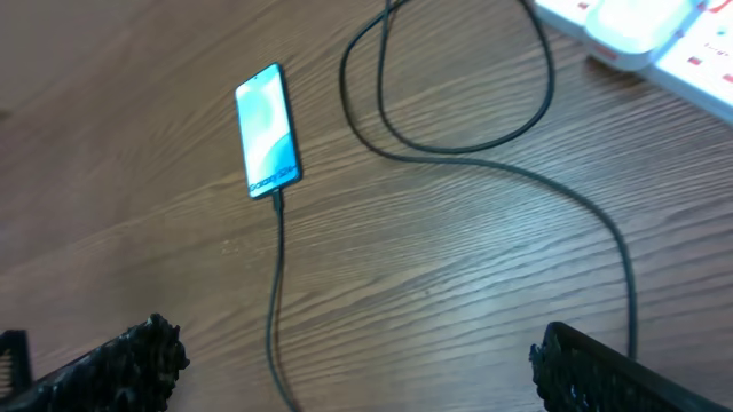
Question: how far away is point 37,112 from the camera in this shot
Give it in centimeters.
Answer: It's roughly 78.1 centimeters from the lens.

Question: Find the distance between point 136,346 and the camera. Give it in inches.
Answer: The depth is 3.0 inches.

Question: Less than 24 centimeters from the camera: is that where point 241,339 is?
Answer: No.

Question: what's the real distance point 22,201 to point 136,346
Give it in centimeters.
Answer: Best guess: 92.1 centimeters.

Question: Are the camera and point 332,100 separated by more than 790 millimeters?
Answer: No.

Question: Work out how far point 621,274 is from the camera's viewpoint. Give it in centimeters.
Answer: It's roughly 26.4 centimeters from the lens.

